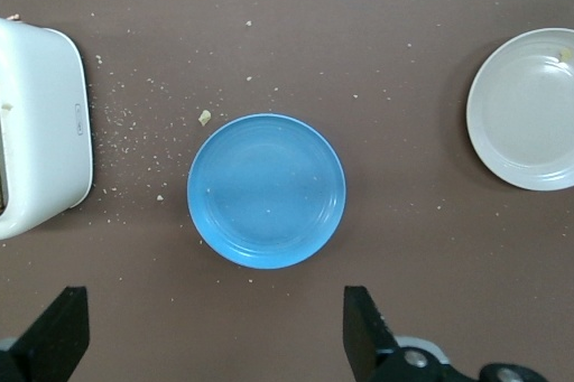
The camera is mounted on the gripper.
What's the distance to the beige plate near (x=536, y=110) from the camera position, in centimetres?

about 53.4cm

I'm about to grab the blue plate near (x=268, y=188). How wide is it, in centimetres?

about 19.9cm

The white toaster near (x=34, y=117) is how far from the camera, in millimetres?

about 422mm

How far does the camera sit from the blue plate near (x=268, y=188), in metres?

about 0.560m

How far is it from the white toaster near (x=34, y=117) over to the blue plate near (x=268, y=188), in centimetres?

about 28.7cm

